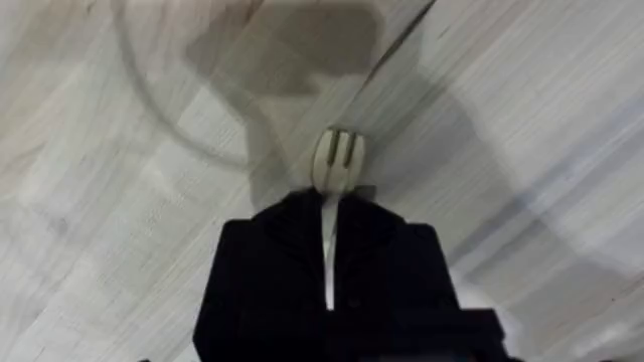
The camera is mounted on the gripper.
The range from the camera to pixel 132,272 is 22.8 cm.
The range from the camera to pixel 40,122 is 18.5 cm.
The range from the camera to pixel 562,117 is 19.0 cm.
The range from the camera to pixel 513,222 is 21.8 cm.
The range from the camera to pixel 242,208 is 21.0 cm.
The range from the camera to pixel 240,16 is 16.6 cm.
